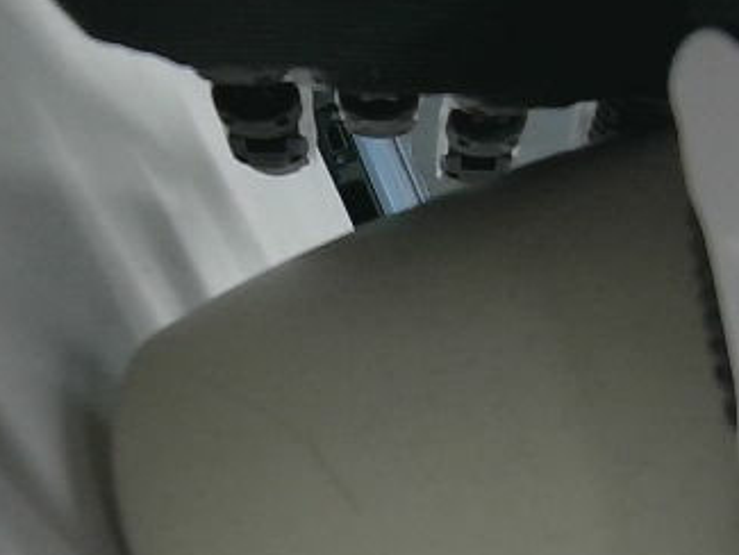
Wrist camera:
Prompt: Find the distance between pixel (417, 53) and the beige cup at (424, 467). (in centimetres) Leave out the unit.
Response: 4.5

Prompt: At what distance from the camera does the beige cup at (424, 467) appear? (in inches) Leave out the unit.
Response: 4.4

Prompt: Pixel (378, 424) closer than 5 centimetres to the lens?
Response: no

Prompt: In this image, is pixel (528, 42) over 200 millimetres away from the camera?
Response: no

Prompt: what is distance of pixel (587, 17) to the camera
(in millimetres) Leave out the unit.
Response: 85

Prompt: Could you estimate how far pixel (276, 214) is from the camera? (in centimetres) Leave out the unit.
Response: 34.8

